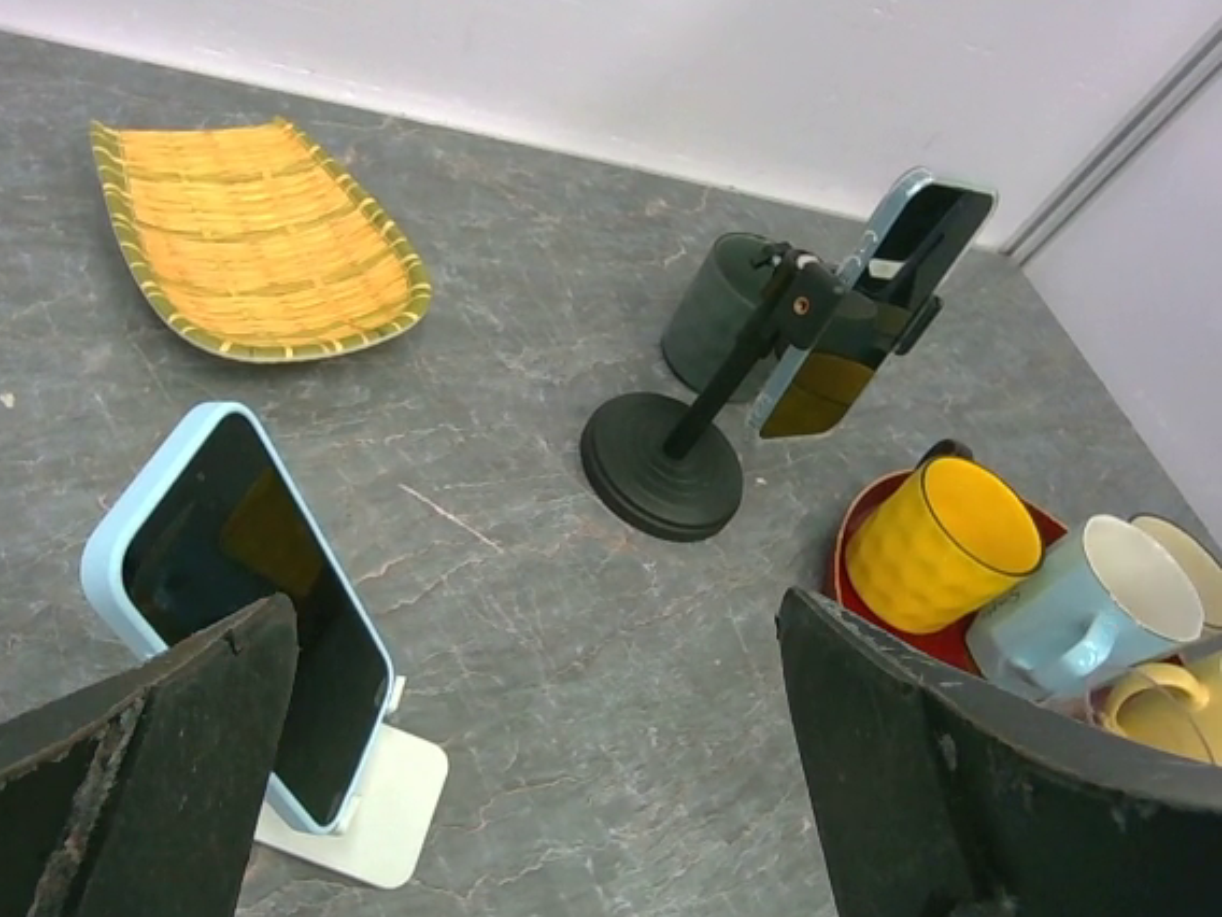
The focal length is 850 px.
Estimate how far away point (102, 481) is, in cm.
41.2
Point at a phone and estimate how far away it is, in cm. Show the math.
Position in the image: (928, 218)
Edge pixels: (785, 435), (958, 183)
Span in pixels = sqrt((958 - 785)^2 + (435 - 183)^2) = 306 px
Real span ≈ 14.2 cm
Depth = focal length * real span / span in pixels = 850 * 14.2 / 306 = 39.4 cm
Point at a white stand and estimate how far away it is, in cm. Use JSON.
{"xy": [373, 849], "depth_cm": 35.4}
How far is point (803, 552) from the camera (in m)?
0.560
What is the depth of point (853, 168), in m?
0.863
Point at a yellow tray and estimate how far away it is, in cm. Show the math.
Position in the image: (259, 246)
Edge pixels: (119, 244), (405, 238)
Span in pixels = sqrt((405 - 119)^2 + (244 - 238)^2) = 286 px
Real span ≈ 16.8 cm
Depth = focal length * real span / span in pixels = 850 * 16.8 / 286 = 49.9 cm
